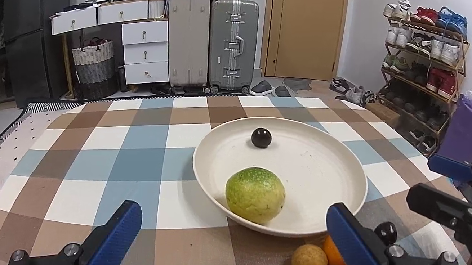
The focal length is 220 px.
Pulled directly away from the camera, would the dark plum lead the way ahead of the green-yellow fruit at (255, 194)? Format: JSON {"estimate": "yes"}
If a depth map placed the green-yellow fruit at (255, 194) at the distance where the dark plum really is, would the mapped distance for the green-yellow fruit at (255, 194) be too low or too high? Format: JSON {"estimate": "too high"}
